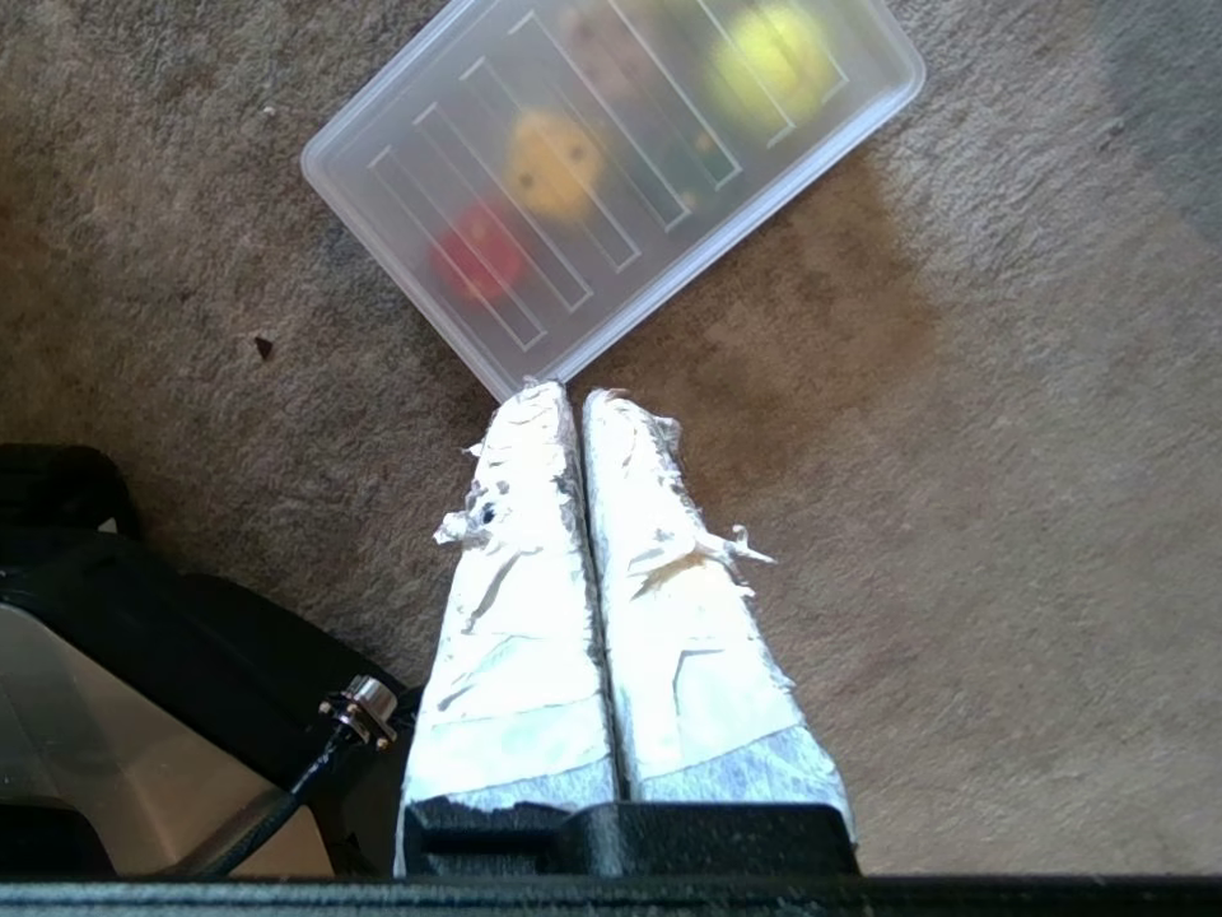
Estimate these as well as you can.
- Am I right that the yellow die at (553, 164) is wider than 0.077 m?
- No.
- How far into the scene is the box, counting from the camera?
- 0.431 m.
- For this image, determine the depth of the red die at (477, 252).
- 0.456 m.
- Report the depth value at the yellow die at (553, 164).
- 0.444 m.
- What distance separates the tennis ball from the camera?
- 0.421 m.
